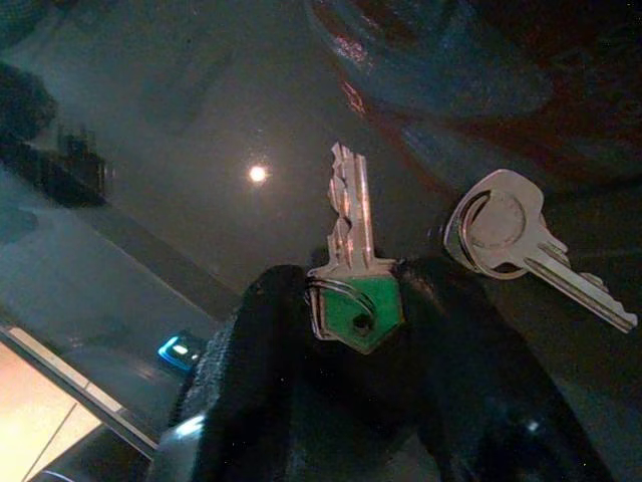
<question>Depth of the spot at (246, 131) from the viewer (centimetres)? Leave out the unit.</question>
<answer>12.3</answer>
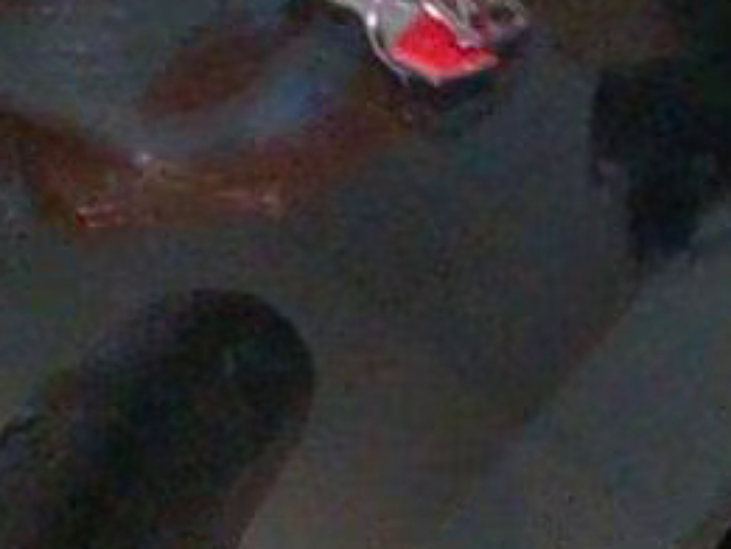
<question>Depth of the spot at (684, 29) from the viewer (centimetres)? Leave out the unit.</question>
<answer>21.3</answer>
